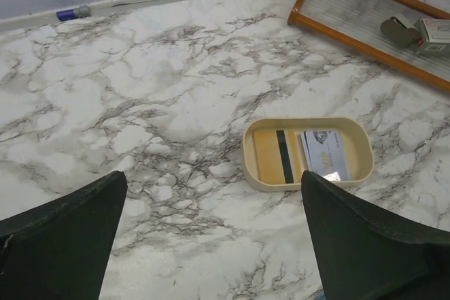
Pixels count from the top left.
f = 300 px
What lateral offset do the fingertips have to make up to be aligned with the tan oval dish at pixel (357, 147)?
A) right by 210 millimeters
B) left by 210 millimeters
A
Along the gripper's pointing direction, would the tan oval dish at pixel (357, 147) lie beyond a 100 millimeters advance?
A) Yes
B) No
A
